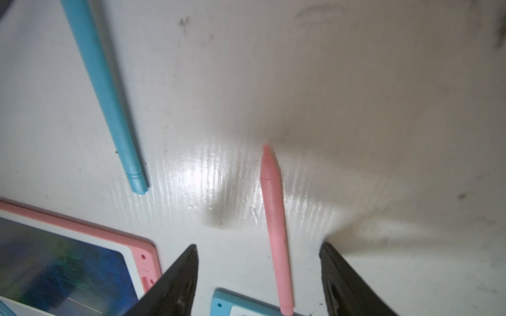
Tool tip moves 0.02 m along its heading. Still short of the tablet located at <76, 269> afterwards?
yes

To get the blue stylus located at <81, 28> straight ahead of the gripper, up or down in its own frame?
up

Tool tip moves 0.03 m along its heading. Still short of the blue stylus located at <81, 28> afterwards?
no

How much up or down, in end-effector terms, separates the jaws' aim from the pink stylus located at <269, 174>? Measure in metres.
up: 0.045

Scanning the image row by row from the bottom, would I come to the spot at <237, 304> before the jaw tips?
yes

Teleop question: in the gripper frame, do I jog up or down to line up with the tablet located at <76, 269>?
down

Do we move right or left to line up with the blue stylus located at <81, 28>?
left

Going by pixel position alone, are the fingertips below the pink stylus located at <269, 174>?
yes

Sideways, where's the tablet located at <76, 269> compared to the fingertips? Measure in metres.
left: 0.153

